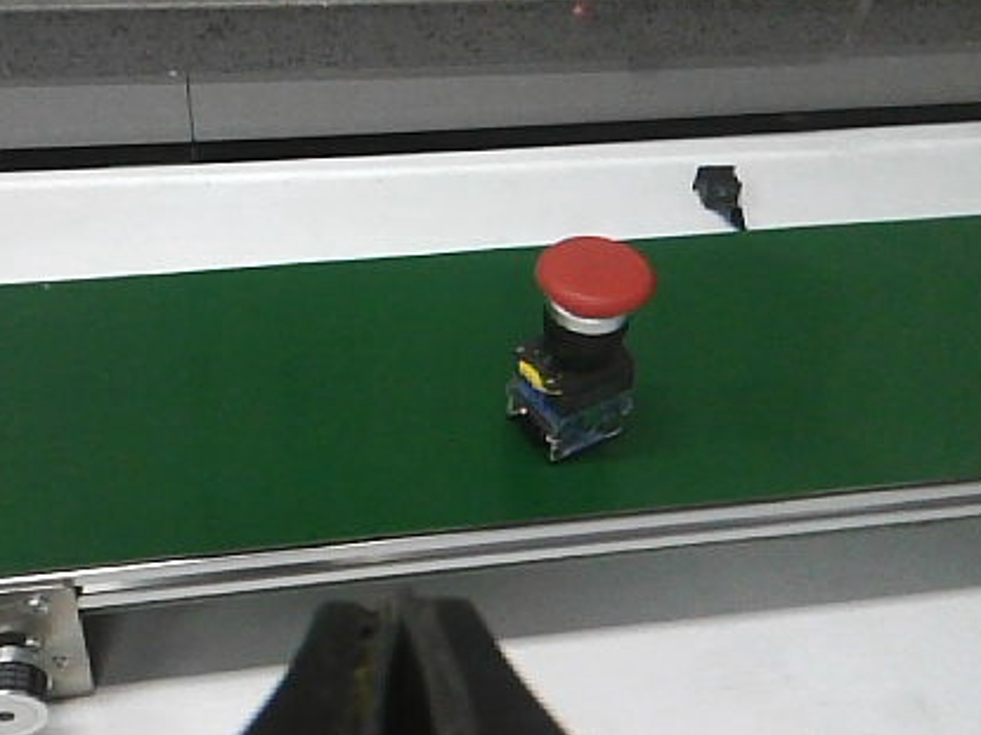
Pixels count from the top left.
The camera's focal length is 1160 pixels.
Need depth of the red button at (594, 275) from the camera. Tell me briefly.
The depth of the red button at (594, 275) is 14.7 in.

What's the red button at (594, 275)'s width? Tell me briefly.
The breadth of the red button at (594, 275) is about 1.5 in.

